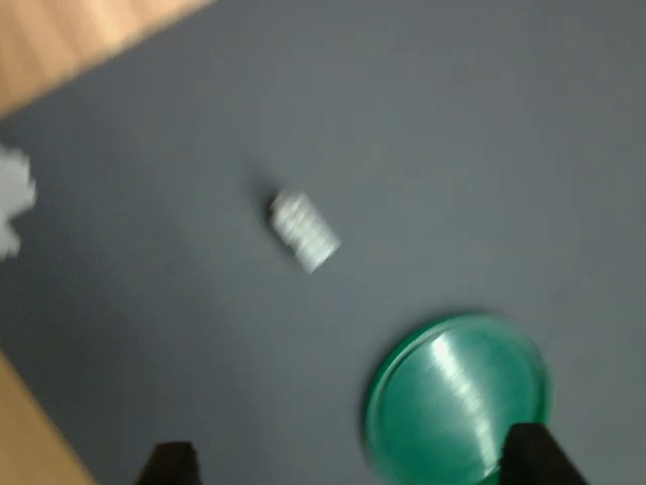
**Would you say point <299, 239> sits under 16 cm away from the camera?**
No.

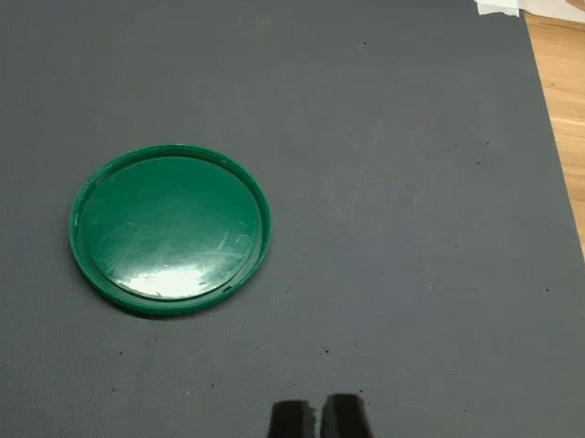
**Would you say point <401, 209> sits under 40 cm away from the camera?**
Yes.

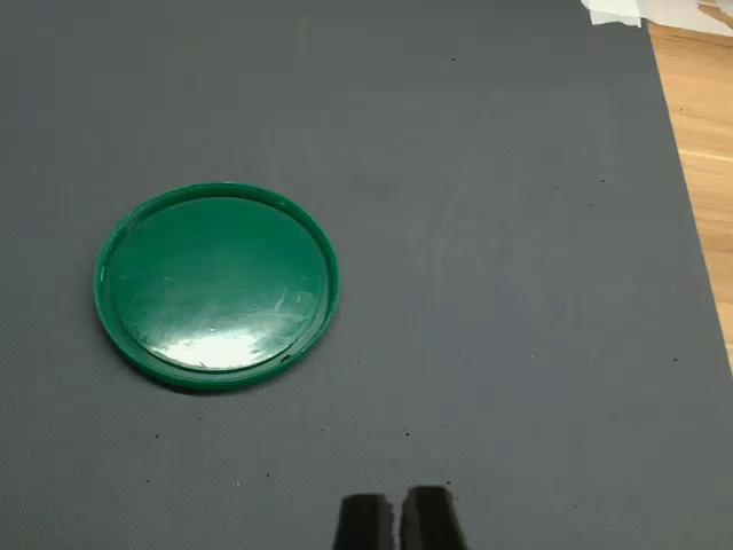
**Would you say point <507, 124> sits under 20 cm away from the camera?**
No.

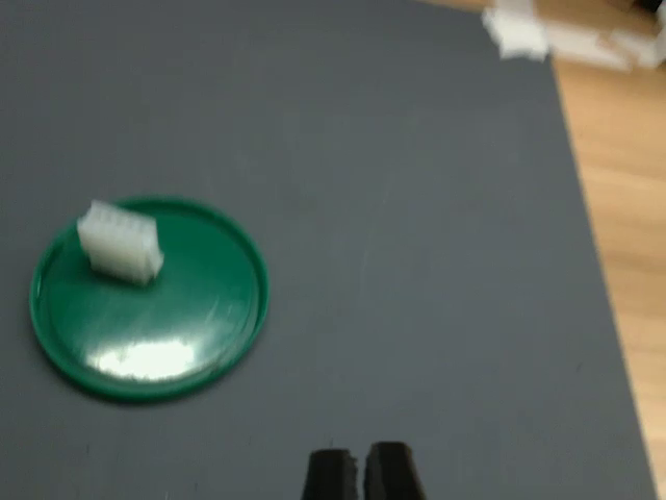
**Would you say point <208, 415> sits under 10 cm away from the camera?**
No.

